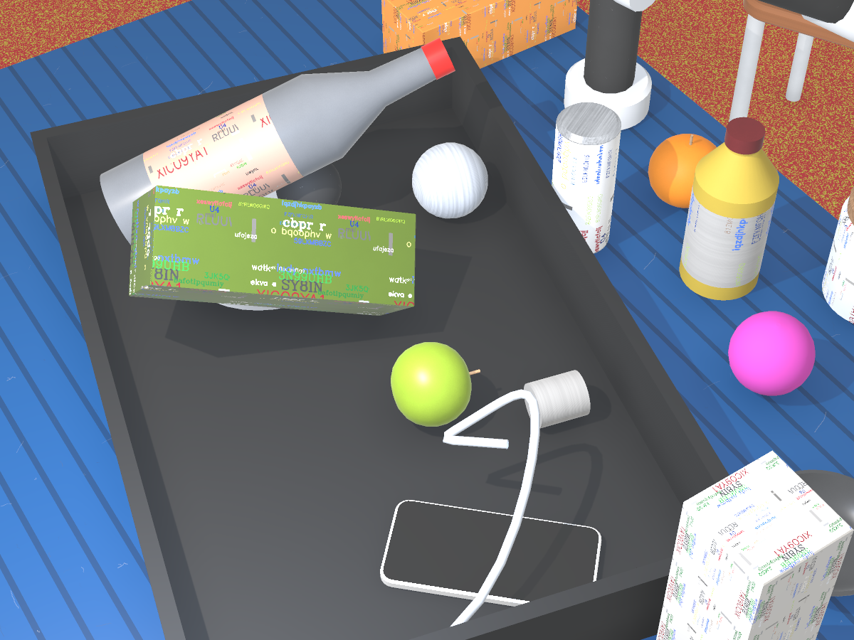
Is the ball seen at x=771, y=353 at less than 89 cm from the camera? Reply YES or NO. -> NO
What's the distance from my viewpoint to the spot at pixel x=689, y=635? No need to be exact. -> 94 cm
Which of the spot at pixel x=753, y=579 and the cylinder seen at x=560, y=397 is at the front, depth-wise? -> the spot at pixel x=753, y=579
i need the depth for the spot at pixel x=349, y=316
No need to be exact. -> 124 cm
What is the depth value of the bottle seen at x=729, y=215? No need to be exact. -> 119 cm
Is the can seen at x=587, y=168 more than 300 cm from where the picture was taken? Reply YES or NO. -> NO
